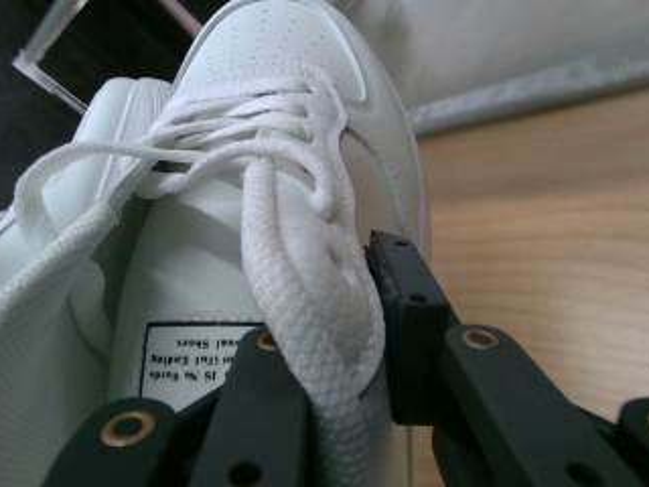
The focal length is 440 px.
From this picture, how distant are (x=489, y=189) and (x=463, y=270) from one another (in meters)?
0.048

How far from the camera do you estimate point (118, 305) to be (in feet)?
0.376

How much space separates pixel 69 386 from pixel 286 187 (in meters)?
0.063

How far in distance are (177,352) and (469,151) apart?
0.697 ft

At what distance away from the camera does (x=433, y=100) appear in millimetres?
298

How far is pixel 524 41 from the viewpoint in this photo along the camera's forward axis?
27.0 cm

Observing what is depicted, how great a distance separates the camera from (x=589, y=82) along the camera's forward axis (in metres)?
0.223

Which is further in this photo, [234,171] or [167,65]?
[167,65]

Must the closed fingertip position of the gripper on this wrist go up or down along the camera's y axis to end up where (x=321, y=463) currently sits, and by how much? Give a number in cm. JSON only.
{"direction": "down", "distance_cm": 2.4}

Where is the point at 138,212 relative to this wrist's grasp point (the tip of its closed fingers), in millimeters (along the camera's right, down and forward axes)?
(-57, -17, 8)

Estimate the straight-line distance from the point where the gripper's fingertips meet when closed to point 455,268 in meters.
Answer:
0.127

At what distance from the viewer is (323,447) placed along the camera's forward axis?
65 millimetres

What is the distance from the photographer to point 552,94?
233 mm

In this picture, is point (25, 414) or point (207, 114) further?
point (207, 114)

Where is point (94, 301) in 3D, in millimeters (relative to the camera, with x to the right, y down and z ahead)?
(-54, 14, 102)

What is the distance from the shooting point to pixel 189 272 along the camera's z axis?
10.6 centimetres

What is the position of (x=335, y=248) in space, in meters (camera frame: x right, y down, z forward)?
(0.002, 0.001, 0.085)

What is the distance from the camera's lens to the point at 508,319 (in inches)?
7.62

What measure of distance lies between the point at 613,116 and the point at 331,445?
0.216 meters

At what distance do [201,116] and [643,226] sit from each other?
0.173 m

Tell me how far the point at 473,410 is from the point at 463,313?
0.153 meters

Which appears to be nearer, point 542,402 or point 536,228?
point 542,402

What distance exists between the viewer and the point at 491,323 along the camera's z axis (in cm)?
19.7

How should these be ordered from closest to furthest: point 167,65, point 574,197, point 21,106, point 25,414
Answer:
point 25,414, point 574,197, point 21,106, point 167,65

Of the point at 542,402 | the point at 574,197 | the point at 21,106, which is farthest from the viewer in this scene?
the point at 21,106

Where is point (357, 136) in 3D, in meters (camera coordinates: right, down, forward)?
(0.010, -0.031, 0.128)

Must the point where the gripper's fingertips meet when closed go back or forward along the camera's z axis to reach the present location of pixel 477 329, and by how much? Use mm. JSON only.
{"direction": "back", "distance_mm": 36}
